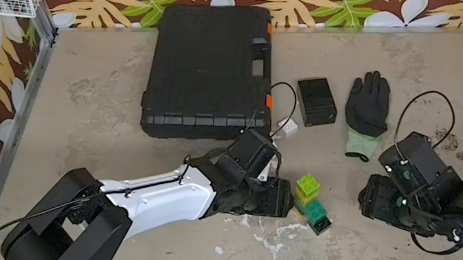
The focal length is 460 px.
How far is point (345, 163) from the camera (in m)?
0.987
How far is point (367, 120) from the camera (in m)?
1.033
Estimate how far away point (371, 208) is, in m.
0.687
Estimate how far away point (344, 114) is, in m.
1.055
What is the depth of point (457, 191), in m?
0.582
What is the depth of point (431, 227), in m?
0.556
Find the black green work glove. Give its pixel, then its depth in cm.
(367, 107), 105.9 cm
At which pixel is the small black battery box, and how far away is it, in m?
(319, 108), 1.013 m
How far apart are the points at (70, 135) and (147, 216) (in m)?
0.544
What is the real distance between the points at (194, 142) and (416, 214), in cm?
51.4
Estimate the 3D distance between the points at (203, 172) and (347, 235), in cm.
38.9
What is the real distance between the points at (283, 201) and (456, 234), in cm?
32.7
